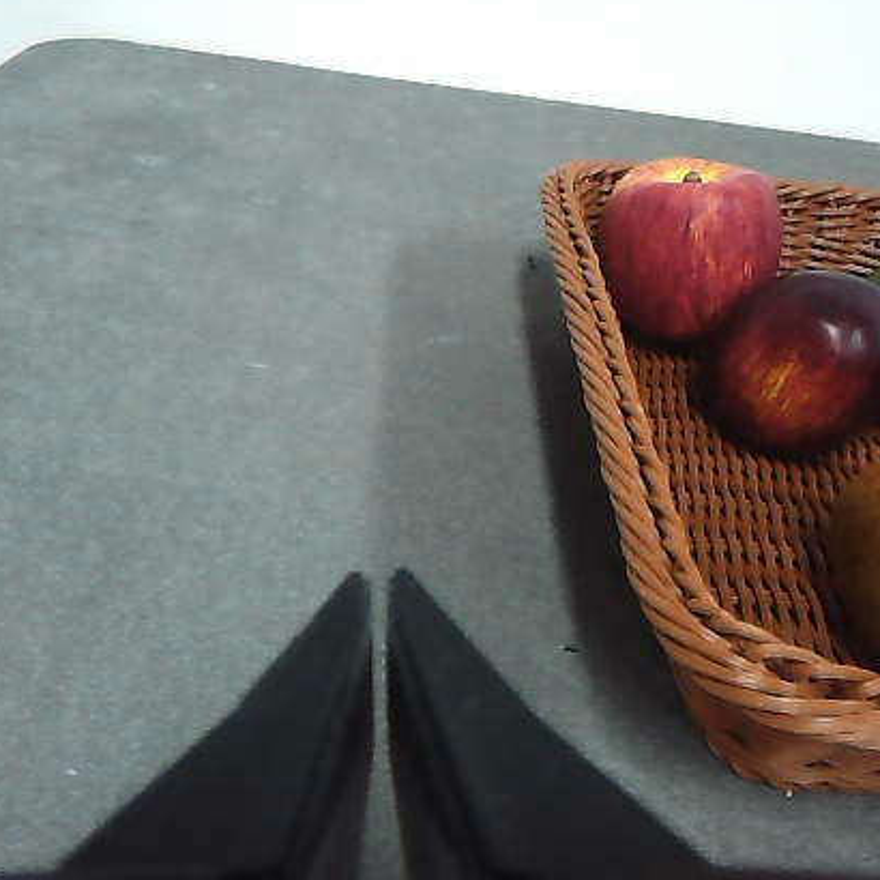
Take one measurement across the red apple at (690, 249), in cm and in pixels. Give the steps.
Actual span ≈ 7.1 cm
Opposite edges: (690, 159), (690, 340)
Apparent span = 340 - 159 = 181 px
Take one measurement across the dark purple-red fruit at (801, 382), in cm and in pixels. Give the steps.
Actual span ≈ 6.2 cm
Opposite edges: (792, 451), (818, 271)
Apparent span = √((818 - 792)² + (451 - 271)²) = 182 px
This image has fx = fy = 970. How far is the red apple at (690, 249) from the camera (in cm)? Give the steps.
Depth = focal length · actual span / apparent span = 970 · 7.1 / 181 = 38.0 cm
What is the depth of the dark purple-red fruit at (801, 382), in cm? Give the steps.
Depth = focal length · actual span / apparent span = 970 · 6.2 / 182 = 33.0 cm
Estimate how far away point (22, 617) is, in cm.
25.8
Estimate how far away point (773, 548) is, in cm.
30.4
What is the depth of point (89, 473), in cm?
30.9
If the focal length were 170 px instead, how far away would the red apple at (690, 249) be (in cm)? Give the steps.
Depth = focal length · actual span / apparent span = 170 · 7.1 / 181 = 6.7 cm
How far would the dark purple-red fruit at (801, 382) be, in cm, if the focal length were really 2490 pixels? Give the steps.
Depth = focal length · actual span / apparent span = 2490 · 6.2 / 182 = 84.8 cm
